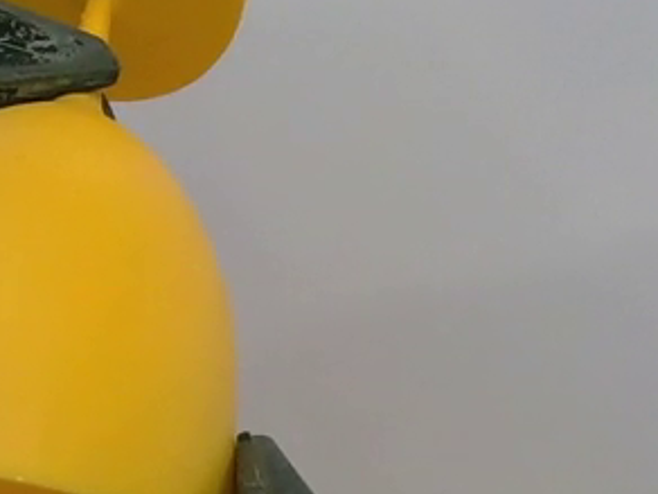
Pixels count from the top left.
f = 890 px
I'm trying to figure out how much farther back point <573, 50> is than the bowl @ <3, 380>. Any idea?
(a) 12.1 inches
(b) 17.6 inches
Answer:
b
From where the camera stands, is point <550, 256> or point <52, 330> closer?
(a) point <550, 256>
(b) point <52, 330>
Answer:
b
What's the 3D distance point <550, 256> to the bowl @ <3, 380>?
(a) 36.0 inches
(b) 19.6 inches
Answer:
b
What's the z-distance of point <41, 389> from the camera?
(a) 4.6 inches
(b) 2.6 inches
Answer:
a
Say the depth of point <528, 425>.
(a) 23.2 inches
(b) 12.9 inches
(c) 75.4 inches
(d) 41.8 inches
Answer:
a
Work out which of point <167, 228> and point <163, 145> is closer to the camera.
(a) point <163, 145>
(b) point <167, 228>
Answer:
b
